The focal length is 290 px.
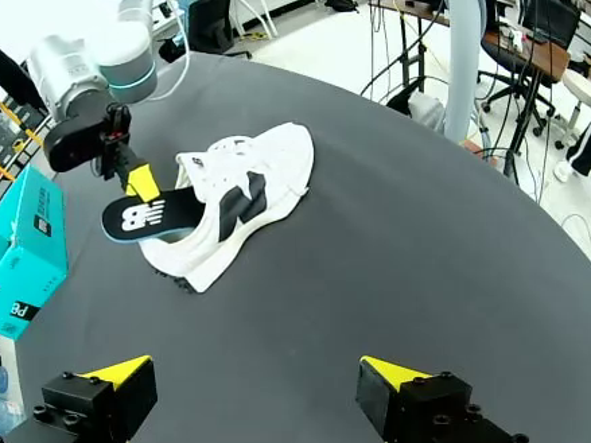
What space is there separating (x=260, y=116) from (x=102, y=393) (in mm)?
551

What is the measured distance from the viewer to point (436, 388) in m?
0.07

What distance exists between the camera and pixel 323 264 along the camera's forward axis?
341mm

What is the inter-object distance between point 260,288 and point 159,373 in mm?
182

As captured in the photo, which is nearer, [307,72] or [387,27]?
[307,72]

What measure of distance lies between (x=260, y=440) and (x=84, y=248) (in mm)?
520

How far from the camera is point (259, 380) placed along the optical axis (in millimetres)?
280

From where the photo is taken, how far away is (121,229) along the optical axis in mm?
261

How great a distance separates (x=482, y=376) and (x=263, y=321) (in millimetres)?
268

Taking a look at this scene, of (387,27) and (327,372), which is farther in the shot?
(387,27)

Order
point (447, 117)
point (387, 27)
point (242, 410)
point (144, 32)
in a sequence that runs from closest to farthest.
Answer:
point (242, 410) < point (144, 32) < point (447, 117) < point (387, 27)

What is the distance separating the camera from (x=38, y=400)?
0.30 metres

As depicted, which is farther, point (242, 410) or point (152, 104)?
point (152, 104)

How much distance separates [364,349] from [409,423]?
233 millimetres

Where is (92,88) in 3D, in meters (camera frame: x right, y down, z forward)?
(-0.266, -0.195, 0.284)

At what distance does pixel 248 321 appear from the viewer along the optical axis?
1.060ft

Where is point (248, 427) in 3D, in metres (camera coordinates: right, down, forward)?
(-0.046, 0.226, 0.251)

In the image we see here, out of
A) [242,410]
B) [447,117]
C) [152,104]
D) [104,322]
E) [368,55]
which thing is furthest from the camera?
[368,55]

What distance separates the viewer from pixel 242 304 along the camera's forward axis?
0.34 m

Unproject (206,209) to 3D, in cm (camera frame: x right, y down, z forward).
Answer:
(-10.1, -1.5, 31.5)

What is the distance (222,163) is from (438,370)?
34.1 centimetres

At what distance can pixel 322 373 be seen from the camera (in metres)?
0.27

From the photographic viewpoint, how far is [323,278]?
332mm
